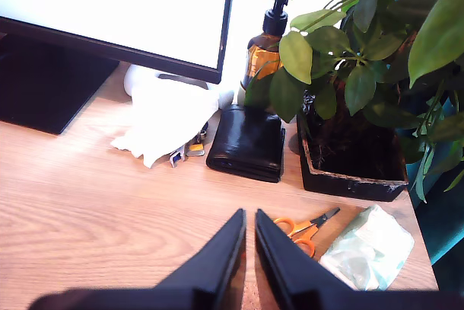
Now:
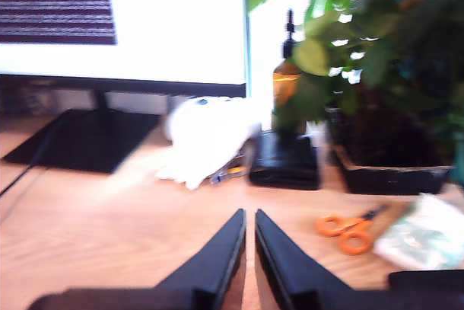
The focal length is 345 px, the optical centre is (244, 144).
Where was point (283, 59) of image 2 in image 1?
[263, 31]
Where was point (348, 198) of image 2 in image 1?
[305, 196]
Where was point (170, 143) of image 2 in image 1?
[129, 99]
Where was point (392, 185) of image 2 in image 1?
[348, 190]
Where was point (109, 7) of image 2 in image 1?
out of view
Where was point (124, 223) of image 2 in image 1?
[71, 202]
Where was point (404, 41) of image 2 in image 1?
[398, 72]
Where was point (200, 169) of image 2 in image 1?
[159, 146]
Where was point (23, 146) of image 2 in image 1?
out of view
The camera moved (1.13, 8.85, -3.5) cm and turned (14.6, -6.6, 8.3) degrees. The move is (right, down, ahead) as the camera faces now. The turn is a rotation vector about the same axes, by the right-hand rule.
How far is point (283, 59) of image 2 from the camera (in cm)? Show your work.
Match in image 1: (263, 31)
Lens distortion: small
With the camera's turn undone = (263, 31) rotated by (-14.6, 6.6, -8.3) degrees = (292, 118)
Disparity in y = 118 − 59 = 59 px
Pixels from centre = 118 − 144 = -26 px
Depth = (focal length × move down − pixels from centre × move ahead) ÷ disparity = (345 × 8.85 − (-26) × (-3.5)) ÷ 59 = (3053.25 − 91) ÷ 59 = 2962.25 ÷ 59 = 50.2 cm
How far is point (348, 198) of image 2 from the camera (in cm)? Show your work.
Match in image 1: (305, 196)
Lens distortion: small
With the camera's turn undone = (305, 196) rotated by (-14.6, 6.6, -8.3) degrees = (368, 281)
Disparity in y = 281 − 198 = 83 px
Pixels from centre = 281 − 144 = 137 px
Depth = (focal length × move down − pixels from centre × move ahead) ÷ disparity = (345 × 8.85 − 137 × (-3.5)) ÷ 83 = (3053.25 − (-479.5)) ÷ 83 = 3532.75 ÷ 83 = 42.6 cm
